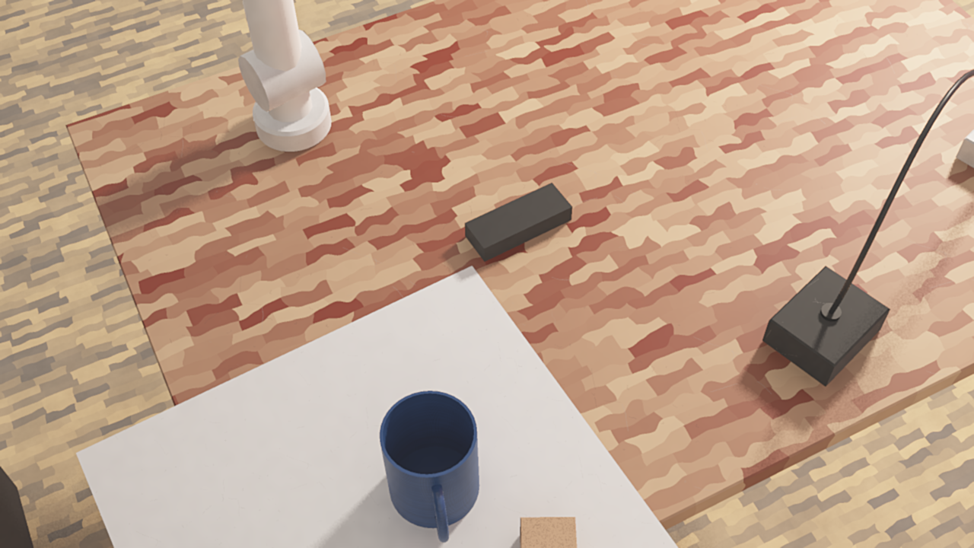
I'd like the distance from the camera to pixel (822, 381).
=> 46.0 in
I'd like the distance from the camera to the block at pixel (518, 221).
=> 50.4 in
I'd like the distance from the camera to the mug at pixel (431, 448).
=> 44.4 in
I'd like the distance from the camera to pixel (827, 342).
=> 45.4 in
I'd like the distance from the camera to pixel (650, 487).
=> 43.5 in
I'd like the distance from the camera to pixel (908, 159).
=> 40.6 in
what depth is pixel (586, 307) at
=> 48.7 in
